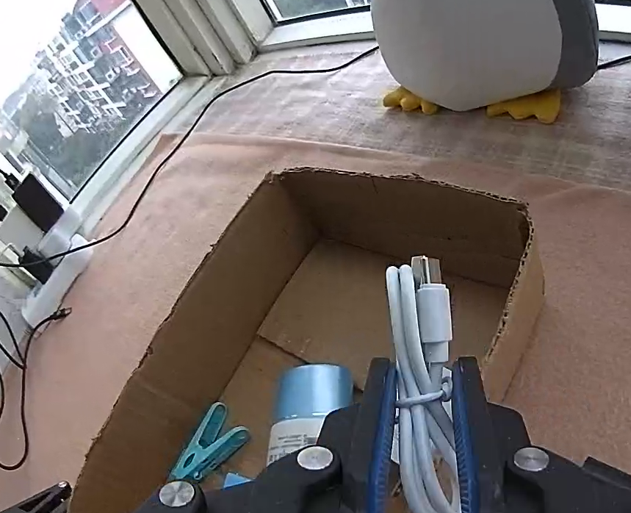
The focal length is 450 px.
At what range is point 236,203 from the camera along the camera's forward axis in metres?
0.398

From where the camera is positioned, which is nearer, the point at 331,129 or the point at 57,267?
the point at 331,129

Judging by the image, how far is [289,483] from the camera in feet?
0.236

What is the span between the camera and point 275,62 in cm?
57.1

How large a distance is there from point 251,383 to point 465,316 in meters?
0.135

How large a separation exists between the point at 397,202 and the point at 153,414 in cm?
18.5

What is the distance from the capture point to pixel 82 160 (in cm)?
58.2

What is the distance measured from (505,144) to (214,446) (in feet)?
0.883

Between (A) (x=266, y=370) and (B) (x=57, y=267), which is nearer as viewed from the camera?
(A) (x=266, y=370)

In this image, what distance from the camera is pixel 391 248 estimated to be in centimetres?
26.3

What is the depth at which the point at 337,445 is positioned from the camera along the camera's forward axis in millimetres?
86

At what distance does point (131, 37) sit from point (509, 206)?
61.2 centimetres

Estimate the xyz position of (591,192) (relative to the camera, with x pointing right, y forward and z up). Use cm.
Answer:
(15.9, 22.6, 3.8)

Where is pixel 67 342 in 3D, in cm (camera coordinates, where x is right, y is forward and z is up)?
(-27.2, 43.0, -8.9)

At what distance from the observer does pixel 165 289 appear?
380mm

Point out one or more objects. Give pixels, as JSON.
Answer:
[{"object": "bundled white cable", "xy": [420, 384]}]

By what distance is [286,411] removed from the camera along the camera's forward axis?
0.210 metres

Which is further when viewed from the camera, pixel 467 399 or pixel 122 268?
pixel 122 268
